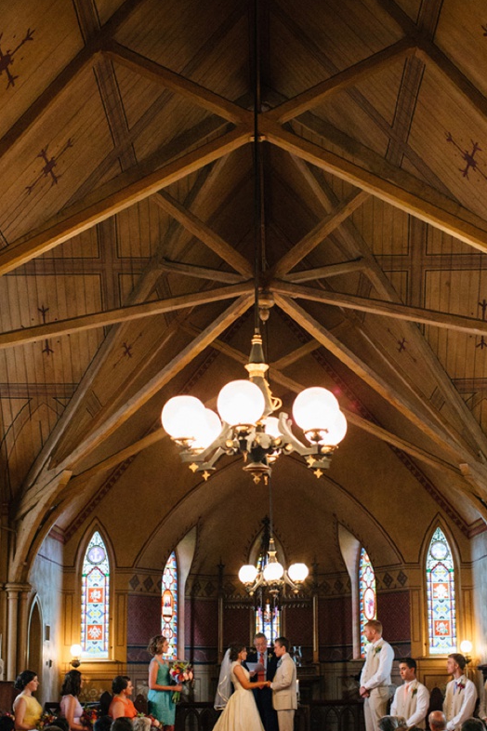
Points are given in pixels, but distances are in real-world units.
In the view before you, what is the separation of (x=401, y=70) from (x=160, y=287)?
529cm

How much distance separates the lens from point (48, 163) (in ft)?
33.3

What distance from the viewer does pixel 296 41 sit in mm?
11031

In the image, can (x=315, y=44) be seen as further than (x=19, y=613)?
No

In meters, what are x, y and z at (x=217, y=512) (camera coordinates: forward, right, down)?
(19.70, -0.48, 2.74)

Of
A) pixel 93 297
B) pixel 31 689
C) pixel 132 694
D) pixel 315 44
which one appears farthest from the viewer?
pixel 132 694

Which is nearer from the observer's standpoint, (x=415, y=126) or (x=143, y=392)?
(x=415, y=126)

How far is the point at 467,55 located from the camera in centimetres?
878

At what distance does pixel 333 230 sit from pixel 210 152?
3140 mm

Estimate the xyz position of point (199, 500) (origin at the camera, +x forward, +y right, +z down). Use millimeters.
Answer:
(18713, -779, 2389)

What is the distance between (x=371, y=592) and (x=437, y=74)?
38.5 feet

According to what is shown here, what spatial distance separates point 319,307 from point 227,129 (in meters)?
3.99

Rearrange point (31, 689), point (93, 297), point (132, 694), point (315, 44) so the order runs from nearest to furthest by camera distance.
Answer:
point (31, 689), point (315, 44), point (93, 297), point (132, 694)

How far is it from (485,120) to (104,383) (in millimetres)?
7098

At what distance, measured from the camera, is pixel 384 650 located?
460 inches

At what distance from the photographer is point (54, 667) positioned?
16911 mm

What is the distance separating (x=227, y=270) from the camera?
612 inches

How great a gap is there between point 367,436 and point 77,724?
28.0 ft

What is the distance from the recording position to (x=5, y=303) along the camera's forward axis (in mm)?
12644

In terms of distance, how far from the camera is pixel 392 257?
42.2 ft

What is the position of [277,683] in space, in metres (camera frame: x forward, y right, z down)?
(12.71, 0.41, 3.83)

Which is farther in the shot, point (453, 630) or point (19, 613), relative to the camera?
point (453, 630)

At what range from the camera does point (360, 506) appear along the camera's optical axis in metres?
18.0
